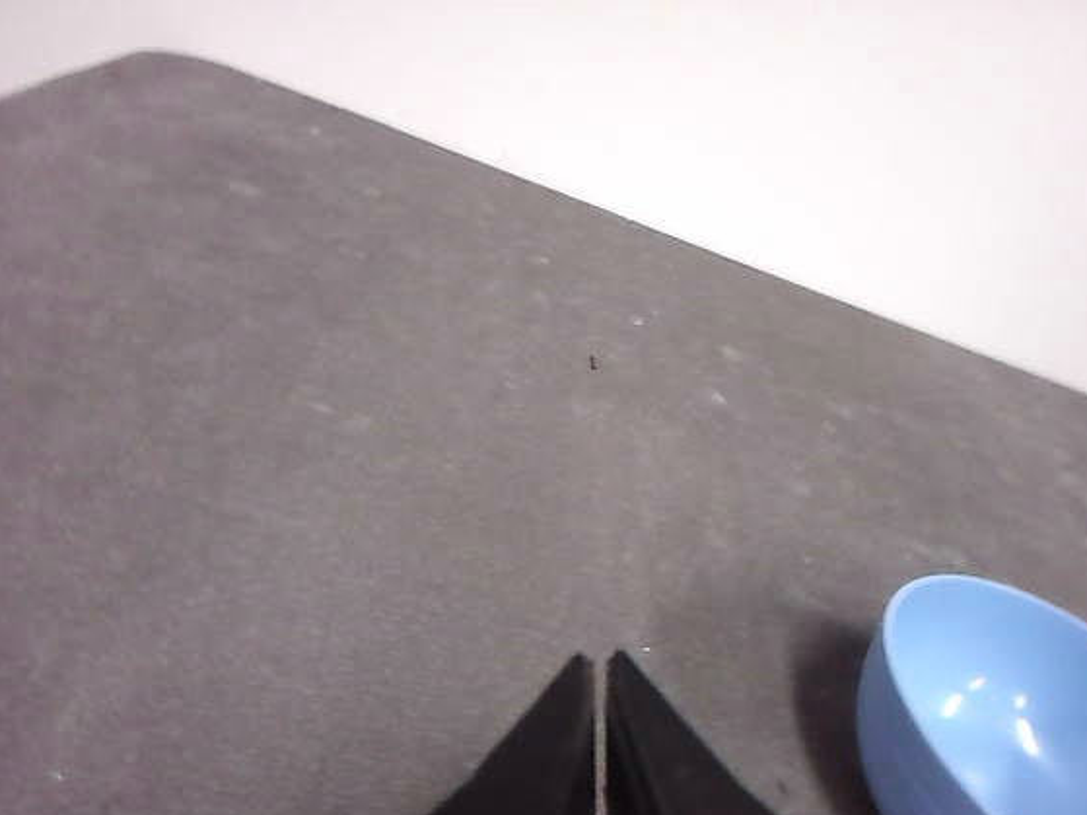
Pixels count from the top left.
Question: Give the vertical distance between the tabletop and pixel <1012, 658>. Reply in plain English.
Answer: Its height is 3.4 cm.

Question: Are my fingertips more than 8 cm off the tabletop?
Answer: Yes

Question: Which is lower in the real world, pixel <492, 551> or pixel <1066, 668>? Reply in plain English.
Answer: Pixel <492, 551> is lower.

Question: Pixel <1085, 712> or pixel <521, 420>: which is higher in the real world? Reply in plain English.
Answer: It's pixel <1085, 712>.

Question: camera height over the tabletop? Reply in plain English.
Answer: It's 20.5 cm up.

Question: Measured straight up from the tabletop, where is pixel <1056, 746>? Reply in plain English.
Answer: Its height is 1.9 cm.

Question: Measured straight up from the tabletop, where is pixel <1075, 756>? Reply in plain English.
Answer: It's 2.1 cm up.

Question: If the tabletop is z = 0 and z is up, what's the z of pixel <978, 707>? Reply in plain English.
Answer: Its height is 1.7 cm.

